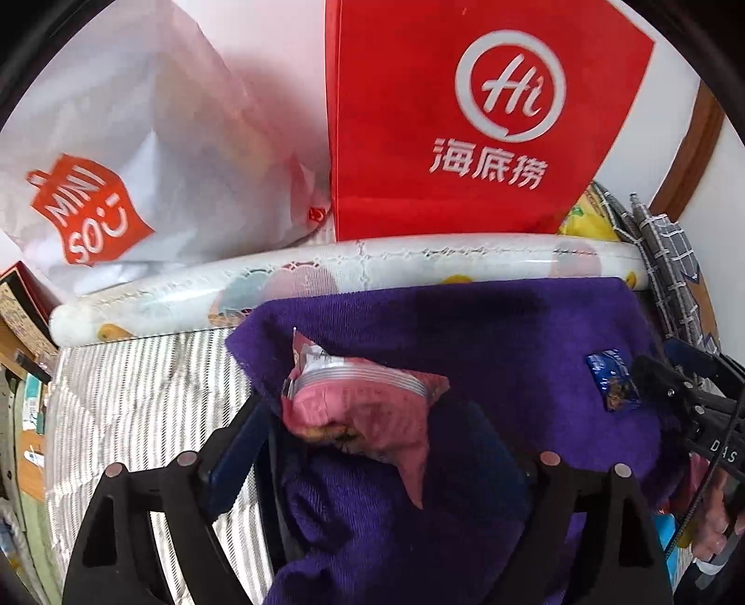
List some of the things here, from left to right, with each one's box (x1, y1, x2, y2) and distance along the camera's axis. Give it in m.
- rolled plastic tablecloth: [50, 234, 648, 347], 0.153 m
- purple towel: [227, 278, 685, 605], 0.187 m
- pink snack bag: [282, 331, 449, 508], 0.113 m
- yellow plastic package: [557, 183, 620, 242], 0.239 m

